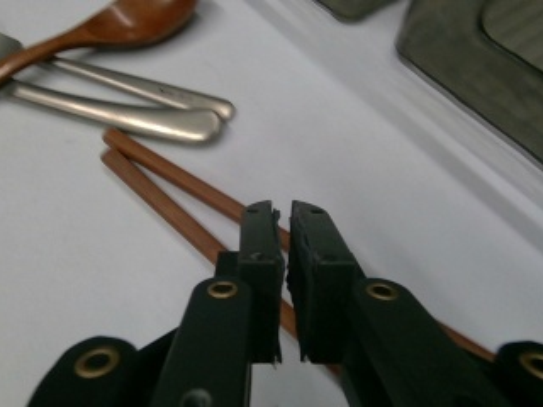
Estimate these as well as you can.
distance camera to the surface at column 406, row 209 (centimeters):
14.7
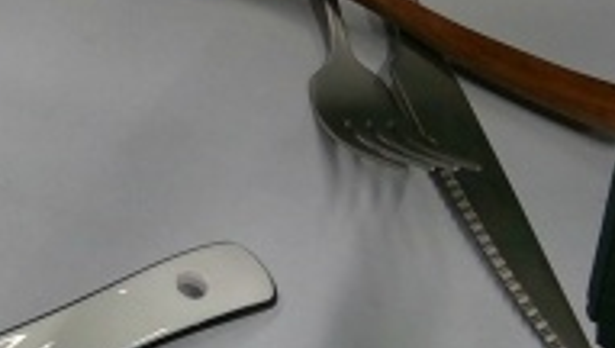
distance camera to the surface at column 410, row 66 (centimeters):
19.8
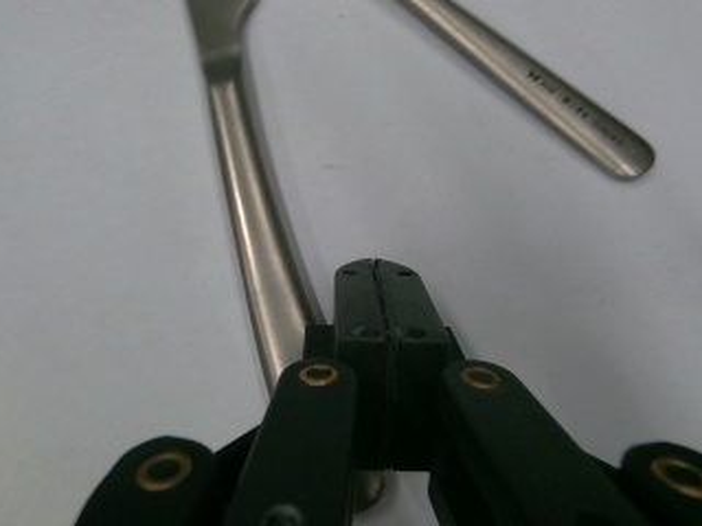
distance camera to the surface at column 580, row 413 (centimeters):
10.5
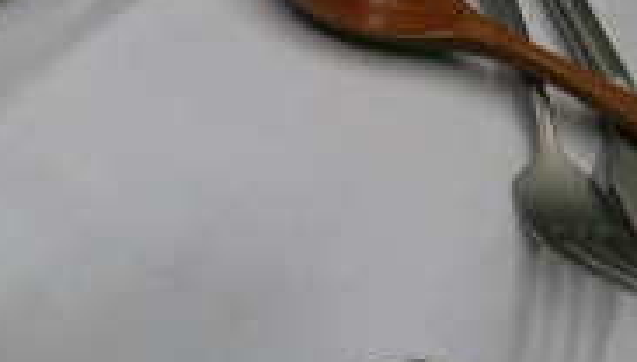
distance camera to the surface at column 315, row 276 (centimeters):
16.5
